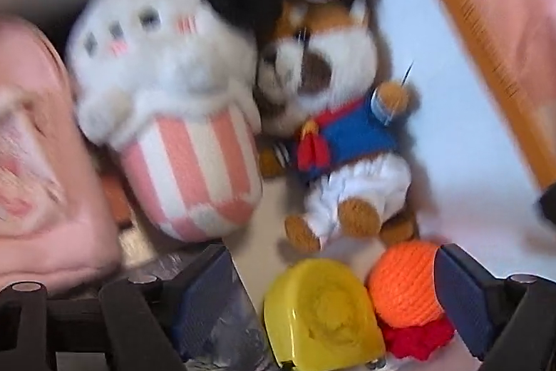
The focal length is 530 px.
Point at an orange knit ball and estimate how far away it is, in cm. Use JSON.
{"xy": [400, 285], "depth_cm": 22.7}
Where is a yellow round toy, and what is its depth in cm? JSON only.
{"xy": [321, 324], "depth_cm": 20.6}
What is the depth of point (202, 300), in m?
0.110
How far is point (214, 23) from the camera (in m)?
0.205
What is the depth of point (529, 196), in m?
0.190
